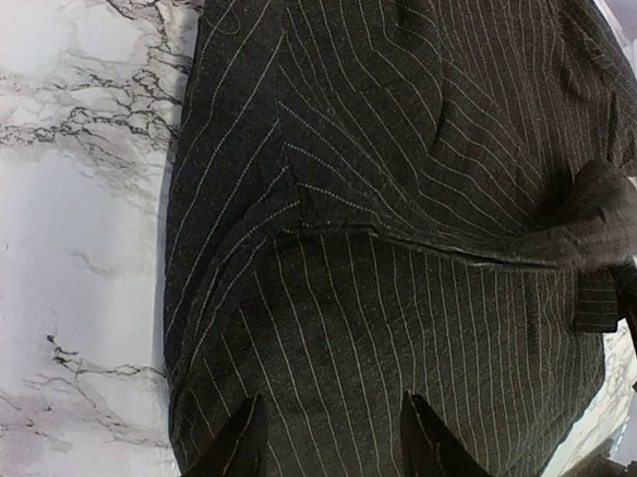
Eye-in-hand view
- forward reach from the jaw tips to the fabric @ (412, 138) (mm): 123
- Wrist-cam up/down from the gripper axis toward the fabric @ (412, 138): up
